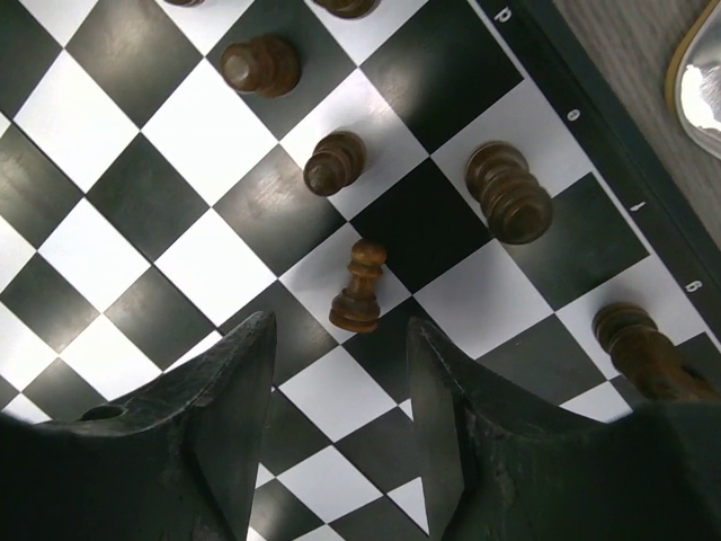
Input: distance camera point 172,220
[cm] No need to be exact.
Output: 16 centimetres
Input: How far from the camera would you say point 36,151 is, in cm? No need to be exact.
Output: 16 centimetres
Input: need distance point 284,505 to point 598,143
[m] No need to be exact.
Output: 0.18 metres
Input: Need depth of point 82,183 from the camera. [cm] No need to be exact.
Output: 16 centimetres
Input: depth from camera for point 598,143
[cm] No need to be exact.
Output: 13 centimetres
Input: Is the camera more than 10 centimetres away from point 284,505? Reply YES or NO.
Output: YES
